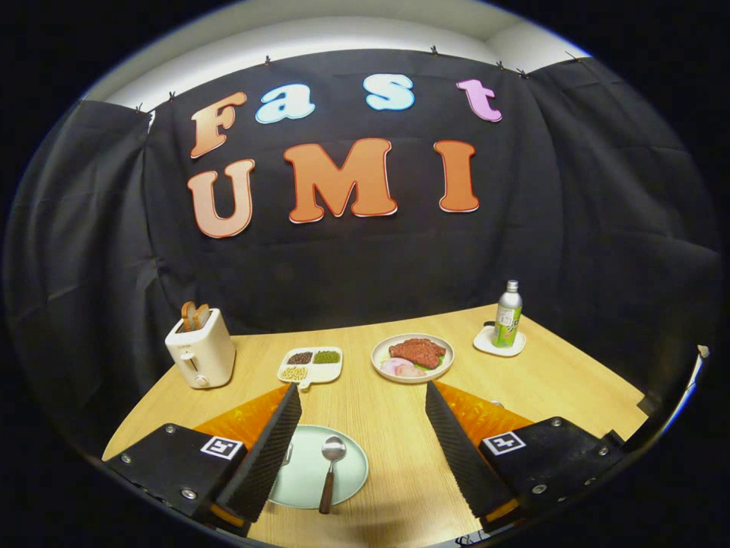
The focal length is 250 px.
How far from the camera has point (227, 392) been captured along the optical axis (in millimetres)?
458

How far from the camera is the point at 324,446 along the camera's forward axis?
30.9 centimetres

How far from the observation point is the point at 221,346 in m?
0.521

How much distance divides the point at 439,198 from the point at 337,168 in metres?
0.378

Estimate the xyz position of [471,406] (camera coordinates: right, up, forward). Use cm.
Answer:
(5.5, -7.7, 10.3)

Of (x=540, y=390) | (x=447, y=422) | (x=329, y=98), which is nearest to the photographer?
(x=447, y=422)

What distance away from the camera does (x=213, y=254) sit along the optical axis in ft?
2.647

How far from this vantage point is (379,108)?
73.8 cm

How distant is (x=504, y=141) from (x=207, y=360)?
52.46 inches

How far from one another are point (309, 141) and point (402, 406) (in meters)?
0.935

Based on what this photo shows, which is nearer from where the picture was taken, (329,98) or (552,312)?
(329,98)

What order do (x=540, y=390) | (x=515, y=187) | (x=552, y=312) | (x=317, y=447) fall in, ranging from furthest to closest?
1. (x=552, y=312)
2. (x=515, y=187)
3. (x=540, y=390)
4. (x=317, y=447)

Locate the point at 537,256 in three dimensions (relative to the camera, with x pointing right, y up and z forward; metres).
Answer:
(0.737, 0.097, 0.882)

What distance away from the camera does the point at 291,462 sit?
268 millimetres

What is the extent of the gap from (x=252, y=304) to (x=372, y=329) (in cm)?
46.3

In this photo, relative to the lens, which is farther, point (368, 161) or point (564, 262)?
point (564, 262)

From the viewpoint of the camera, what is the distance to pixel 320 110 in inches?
28.50

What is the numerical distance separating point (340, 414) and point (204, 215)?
0.874 m

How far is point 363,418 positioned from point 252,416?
37.5cm

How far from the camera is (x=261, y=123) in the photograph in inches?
28.16

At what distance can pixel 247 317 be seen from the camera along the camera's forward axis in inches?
34.15

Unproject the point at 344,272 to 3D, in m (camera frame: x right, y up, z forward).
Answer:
(-0.069, 0.008, 0.856)
